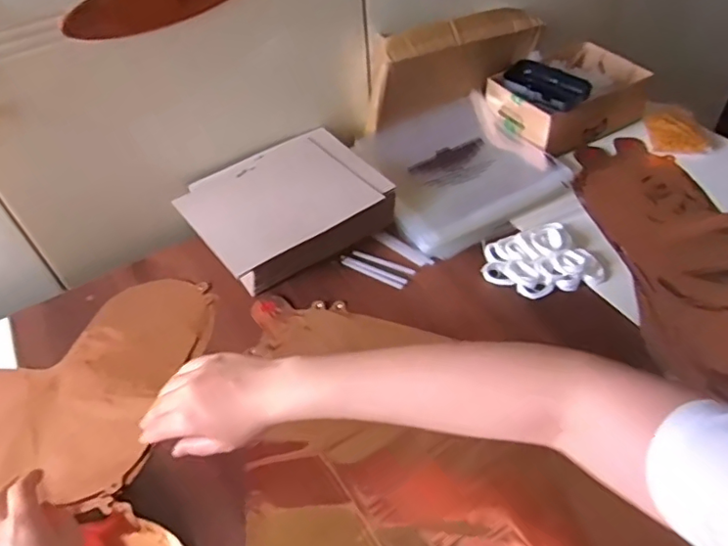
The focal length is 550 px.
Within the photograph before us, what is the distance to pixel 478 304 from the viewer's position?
1.899 ft

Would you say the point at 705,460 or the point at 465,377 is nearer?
the point at 705,460

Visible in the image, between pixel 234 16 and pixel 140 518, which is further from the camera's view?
pixel 234 16

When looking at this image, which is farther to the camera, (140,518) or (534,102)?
(534,102)

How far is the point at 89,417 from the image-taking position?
518mm

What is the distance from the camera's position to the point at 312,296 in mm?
606

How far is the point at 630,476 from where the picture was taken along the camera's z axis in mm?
317

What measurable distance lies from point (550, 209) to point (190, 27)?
54.9cm

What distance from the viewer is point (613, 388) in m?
0.330

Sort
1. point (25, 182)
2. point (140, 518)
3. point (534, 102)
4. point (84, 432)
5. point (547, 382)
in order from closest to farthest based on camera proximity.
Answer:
point (547, 382)
point (140, 518)
point (84, 432)
point (25, 182)
point (534, 102)

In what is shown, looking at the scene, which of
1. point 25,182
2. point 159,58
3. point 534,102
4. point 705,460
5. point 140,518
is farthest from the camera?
point 159,58

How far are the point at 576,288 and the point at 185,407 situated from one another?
16.47 inches

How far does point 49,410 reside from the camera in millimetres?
528

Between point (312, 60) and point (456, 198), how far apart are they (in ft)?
0.963

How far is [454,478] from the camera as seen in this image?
496 mm

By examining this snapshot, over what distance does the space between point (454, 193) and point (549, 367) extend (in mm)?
367

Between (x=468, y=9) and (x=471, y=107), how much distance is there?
16.25 inches

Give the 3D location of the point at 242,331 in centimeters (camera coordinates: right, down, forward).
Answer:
(-12.9, 6.2, 57.5)

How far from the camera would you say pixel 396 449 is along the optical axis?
1.693 ft

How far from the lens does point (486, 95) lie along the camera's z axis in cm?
77.0

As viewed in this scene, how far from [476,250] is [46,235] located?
1.609ft

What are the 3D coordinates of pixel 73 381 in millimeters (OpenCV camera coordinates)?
(-294, 110, 546)

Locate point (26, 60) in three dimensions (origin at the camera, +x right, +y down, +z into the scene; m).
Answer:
(-0.348, -0.219, 0.567)
